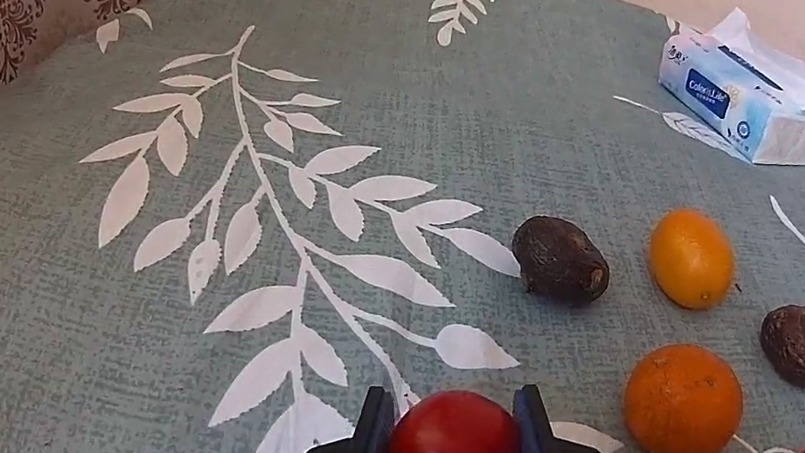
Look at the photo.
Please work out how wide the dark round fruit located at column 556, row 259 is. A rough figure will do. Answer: ~4 cm
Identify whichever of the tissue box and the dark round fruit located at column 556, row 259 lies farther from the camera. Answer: The tissue box
